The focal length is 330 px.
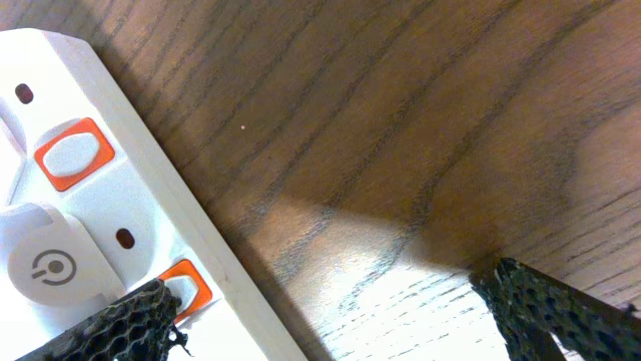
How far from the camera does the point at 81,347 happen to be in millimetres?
63

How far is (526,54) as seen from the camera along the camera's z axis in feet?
0.273

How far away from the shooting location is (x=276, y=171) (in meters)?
0.107

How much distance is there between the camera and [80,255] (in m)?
0.086

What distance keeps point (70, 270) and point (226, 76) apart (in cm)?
7.0

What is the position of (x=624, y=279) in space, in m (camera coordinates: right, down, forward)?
(0.082, 0.027, 0.086)

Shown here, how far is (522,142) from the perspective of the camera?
0.087 m

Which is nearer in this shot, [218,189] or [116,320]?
[116,320]

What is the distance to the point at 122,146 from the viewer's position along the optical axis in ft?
0.332

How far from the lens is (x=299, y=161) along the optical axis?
10.5 cm

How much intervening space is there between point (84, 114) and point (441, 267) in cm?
12.0

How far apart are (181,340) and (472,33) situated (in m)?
0.124

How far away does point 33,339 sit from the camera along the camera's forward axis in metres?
0.075

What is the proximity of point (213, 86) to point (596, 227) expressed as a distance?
11.9cm

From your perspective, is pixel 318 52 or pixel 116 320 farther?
pixel 318 52

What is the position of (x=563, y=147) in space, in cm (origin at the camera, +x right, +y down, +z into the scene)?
(6.4, -0.8, 8.4)
